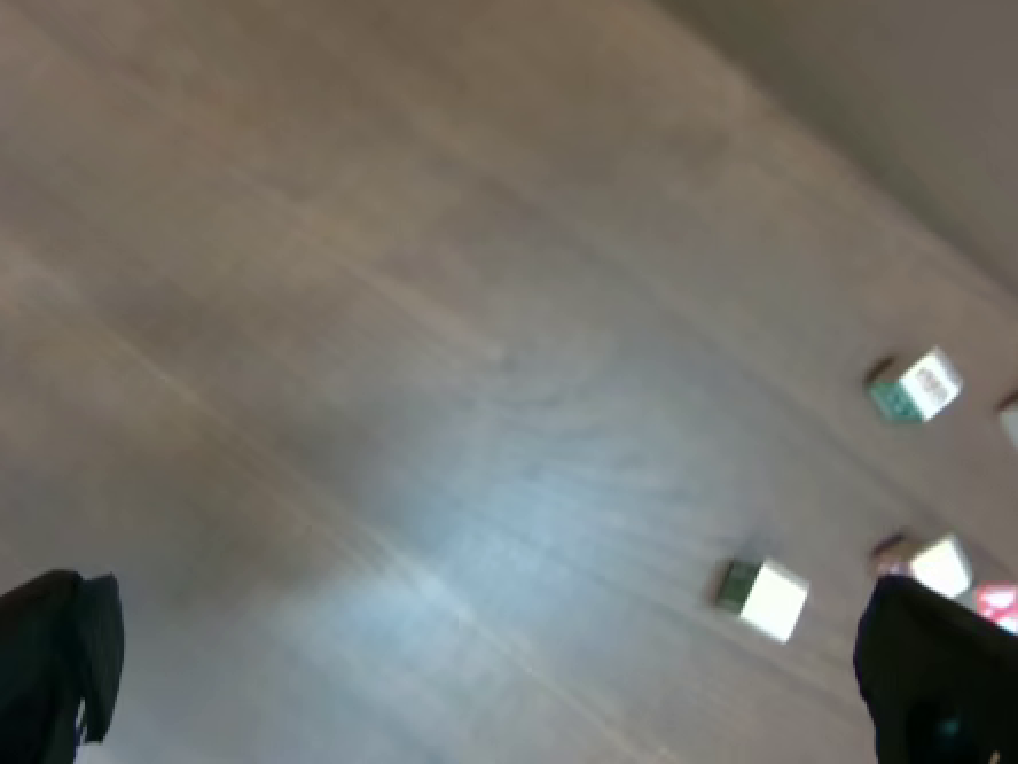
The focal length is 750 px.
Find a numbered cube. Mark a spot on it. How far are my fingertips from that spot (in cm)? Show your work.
Where the fingertips would meet: pixel (455, 617), depth ≈ 9.5 cm
Numbered cube: pixel (913, 388), depth ≈ 43.9 cm
Forward = object depth - fingertip depth = 43.9 - 9.5 = 34.4 cm
Right of the fingertips ≈ 26.9 cm
Down from the fingertips ≈ -1.3 cm
Total distance = √(forward² + right² + down²) = √(34.4² + 26.9² + (-1.3)²) = 43.7 cm
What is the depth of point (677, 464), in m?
0.437
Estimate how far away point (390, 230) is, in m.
0.429
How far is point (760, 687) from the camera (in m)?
0.423
